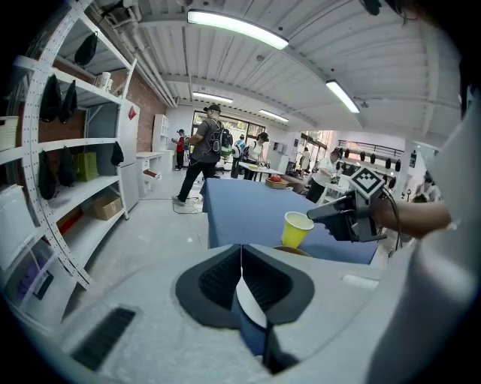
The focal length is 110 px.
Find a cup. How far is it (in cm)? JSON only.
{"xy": [297, 228], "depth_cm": 23.4}
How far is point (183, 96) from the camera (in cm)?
330.2
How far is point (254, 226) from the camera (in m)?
0.338
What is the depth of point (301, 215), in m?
0.279
